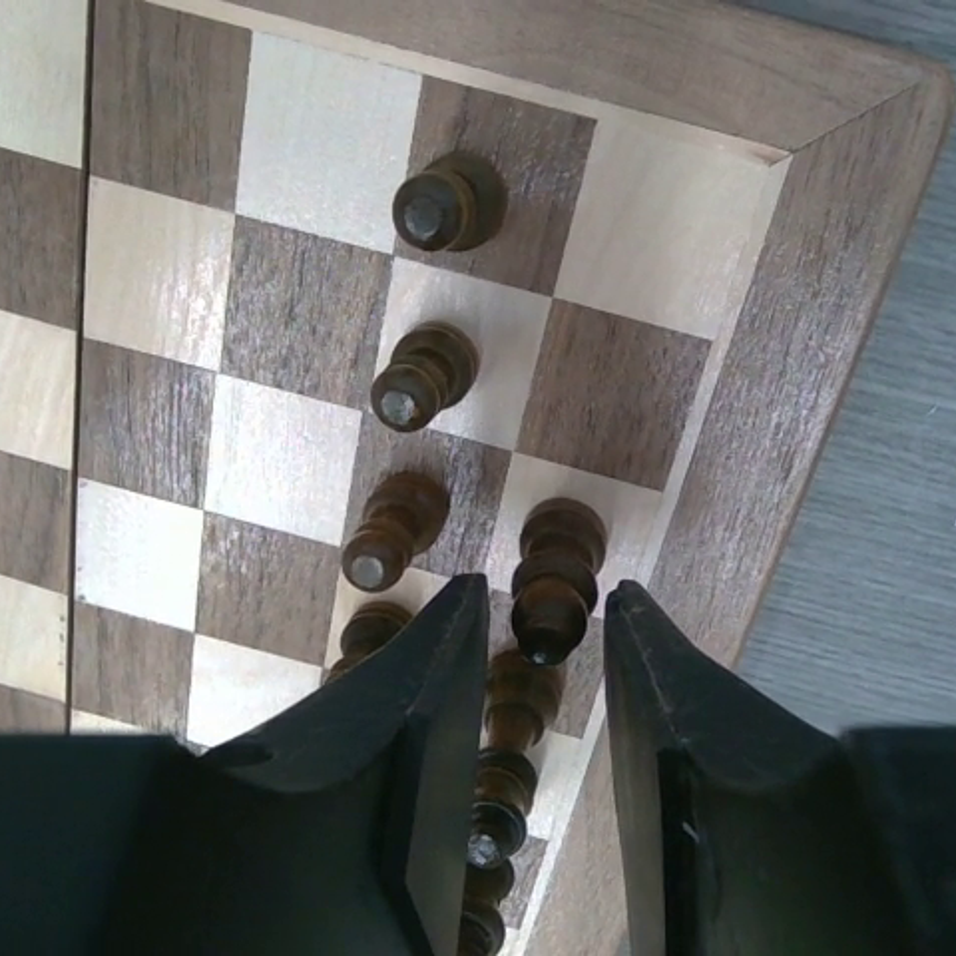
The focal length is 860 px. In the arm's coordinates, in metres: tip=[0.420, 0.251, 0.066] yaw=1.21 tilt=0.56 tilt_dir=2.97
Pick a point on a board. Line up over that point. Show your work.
Board: at (90, 347)
Going straight down, the gripper lands at: (540, 593)
Error right in the picture ~ -0.092 m
Error up in the picture ~ 0.038 m
Picture right, in the arm's axes = (cos(yaw), sin(yaw)) = (cos(1.21), sin(1.21)) = (0.353, 0.936)
Picture up, in the arm's axes = (-sin(yaw), cos(yaw)) = (-0.936, 0.353)
Move = error right * picture right + error up * picture up = -0.092 * (0.353, 0.936) + 0.038 * (-0.936, 0.353) = (-0.068, -0.073) m
Target = tip + move = (0.420, 0.251) + (-0.068, -0.073) = (0.352, 0.178) m
Length of the move = sqrt((-0.068)**2 + (-0.073)**2) = 0.100 m
Already lined up (within 0.02 m)? 0.100 >= 0.02, so no
